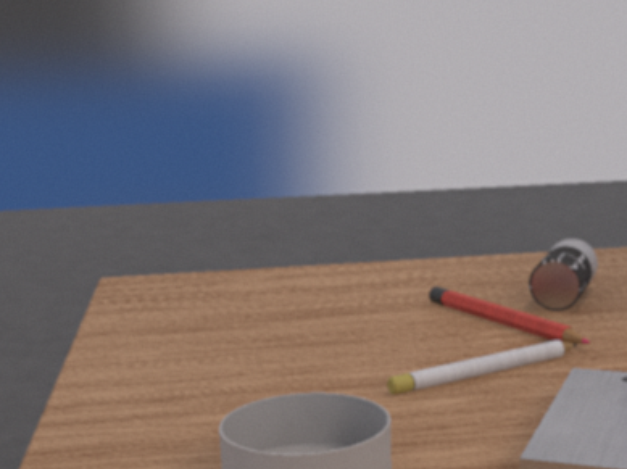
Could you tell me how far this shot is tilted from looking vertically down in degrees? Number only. 78
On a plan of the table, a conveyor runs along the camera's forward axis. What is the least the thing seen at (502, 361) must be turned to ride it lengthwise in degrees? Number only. 64
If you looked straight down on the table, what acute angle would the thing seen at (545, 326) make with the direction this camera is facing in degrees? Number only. 32
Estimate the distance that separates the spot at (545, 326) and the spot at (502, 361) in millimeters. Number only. 62
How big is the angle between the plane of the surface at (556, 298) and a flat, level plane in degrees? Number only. 90
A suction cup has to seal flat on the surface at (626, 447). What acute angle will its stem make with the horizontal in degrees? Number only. 90
